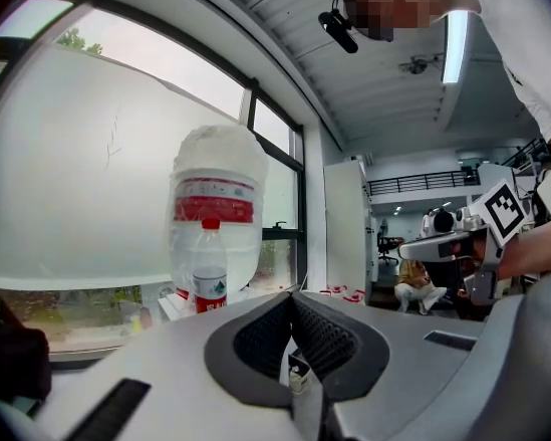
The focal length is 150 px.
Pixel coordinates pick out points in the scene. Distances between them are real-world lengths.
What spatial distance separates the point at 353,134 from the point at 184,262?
3140 mm

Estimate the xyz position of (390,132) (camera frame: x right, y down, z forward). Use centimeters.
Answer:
(209.9, -164.4, 209.0)

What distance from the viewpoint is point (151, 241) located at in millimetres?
674

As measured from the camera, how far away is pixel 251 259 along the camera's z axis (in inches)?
15.39

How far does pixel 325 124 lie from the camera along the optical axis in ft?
6.430

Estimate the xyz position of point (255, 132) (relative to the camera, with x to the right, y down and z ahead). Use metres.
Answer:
(-0.182, -0.762, 1.195)

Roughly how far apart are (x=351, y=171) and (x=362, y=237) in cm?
70.9

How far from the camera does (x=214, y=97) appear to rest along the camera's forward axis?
0.964 m

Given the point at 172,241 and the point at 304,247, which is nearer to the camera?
the point at 172,241

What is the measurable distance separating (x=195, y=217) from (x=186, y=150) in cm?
17.1

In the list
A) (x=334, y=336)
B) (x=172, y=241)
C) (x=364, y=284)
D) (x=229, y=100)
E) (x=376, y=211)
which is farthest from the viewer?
(x=376, y=211)

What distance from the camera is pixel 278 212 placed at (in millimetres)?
1472

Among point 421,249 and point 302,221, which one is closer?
point 421,249

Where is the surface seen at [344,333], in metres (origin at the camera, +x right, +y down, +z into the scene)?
(0.032, 0.054, 0.058)

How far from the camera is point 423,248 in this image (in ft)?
0.479

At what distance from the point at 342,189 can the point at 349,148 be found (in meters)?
1.753

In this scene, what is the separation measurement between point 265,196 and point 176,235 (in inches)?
41.34

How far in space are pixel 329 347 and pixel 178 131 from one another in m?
1.131

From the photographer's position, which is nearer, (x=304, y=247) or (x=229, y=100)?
(x=229, y=100)

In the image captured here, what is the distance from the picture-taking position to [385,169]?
216.42 inches

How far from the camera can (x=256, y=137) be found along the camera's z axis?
47.88 inches

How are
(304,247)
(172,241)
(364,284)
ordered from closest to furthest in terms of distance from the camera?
(172,241) < (364,284) < (304,247)

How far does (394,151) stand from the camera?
2.142 metres
